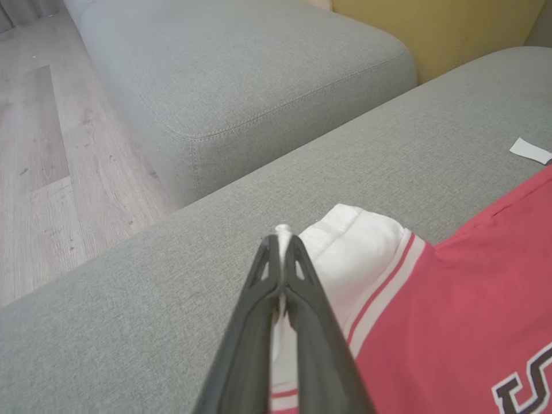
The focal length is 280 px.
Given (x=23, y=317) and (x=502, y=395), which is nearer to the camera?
(x=502, y=395)

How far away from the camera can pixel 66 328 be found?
21.6 centimetres

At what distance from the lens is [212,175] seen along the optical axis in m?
0.459

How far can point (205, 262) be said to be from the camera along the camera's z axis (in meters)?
0.239

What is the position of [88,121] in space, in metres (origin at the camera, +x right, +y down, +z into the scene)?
(-0.780, -0.359, 1.177)

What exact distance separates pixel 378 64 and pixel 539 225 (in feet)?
1.469

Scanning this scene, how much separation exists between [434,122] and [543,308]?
23.5 cm

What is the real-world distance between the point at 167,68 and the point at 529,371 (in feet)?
2.141

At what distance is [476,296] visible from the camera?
0.593ft

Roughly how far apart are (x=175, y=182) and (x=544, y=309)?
49.5 cm

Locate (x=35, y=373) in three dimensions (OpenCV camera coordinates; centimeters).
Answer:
(-17.5, 12.1, 19.2)

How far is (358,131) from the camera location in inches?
14.05

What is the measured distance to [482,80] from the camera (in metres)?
0.409

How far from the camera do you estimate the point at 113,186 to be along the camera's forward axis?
884 mm

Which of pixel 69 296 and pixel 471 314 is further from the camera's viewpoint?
pixel 69 296

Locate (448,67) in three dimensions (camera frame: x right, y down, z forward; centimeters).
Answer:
(37.8, -30.7, 61.2)

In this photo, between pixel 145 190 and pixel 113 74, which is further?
pixel 145 190

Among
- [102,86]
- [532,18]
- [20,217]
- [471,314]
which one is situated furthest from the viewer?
[102,86]

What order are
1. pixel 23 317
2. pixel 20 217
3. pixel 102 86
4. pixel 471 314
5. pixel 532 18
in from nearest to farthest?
pixel 471 314 < pixel 23 317 < pixel 532 18 < pixel 20 217 < pixel 102 86

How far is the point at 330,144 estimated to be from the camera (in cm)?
34.6

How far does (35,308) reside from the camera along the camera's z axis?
0.788ft

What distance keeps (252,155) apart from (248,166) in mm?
19

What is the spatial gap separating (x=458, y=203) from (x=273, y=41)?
1.622 ft
